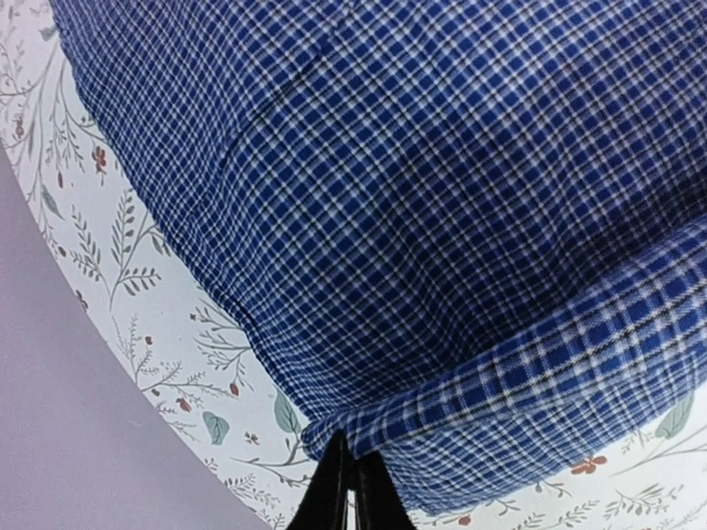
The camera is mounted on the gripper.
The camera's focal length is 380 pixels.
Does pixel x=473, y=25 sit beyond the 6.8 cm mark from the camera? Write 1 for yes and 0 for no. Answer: 1
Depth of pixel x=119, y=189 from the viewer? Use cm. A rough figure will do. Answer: approximately 16 cm
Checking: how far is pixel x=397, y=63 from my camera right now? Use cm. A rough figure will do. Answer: approximately 11 cm
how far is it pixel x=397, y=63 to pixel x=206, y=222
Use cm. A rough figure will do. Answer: approximately 10 cm
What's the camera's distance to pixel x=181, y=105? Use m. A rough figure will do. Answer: approximately 0.13 m
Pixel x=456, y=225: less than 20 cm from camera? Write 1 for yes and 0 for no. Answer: 1
